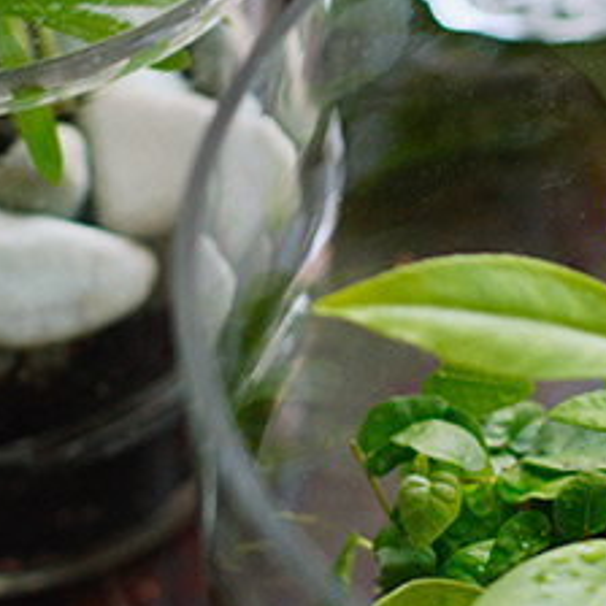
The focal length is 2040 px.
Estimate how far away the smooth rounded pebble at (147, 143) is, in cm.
49.5
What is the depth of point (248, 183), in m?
0.391
